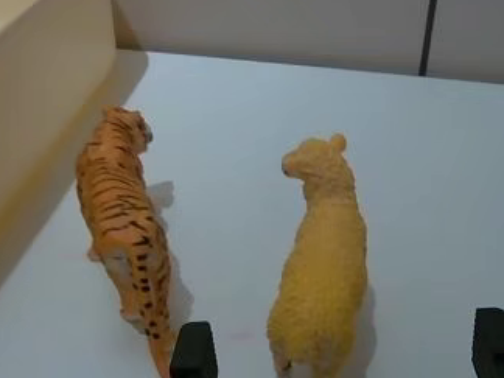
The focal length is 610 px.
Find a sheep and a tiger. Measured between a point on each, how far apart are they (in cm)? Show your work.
Sheep: pixel (321, 266), depth ≈ 19.0 cm
Tiger: pixel (125, 220), depth ≈ 20.6 cm
Difference in the image plane ≈ 6.8 cm
Depth difference = 20.6 - 19.0 = 1.6 cm
Total distance = √(difference in the image plane² + depth difference²) = √(6.8² + 1.6²) = 7.0 cm
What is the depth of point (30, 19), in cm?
26.1
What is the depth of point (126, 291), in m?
0.21
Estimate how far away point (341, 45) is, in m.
0.40
